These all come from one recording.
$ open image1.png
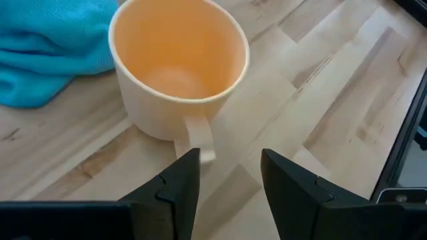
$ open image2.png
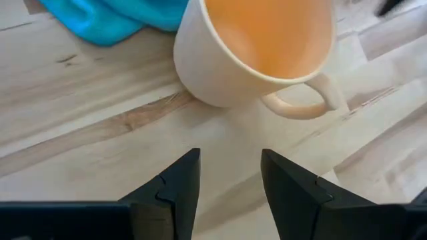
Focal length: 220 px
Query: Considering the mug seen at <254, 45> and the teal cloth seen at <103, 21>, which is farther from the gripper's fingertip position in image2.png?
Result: the teal cloth
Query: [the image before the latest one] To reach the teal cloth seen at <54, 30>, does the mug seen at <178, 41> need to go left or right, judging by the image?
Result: left
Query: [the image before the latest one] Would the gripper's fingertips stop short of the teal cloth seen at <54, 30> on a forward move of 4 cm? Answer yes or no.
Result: yes
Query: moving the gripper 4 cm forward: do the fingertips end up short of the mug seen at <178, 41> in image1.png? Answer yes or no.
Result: yes
